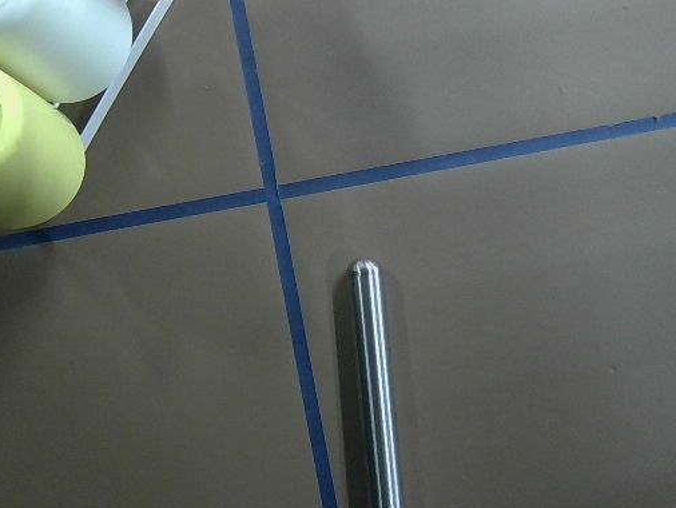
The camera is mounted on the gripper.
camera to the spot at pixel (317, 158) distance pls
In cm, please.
42.1 cm

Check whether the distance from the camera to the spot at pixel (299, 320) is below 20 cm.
No

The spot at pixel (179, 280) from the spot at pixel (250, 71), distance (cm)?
14.9 cm

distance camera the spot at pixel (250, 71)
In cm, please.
42.2 cm

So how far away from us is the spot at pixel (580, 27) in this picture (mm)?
417 mm

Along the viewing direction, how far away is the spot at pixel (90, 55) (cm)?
31.9 cm

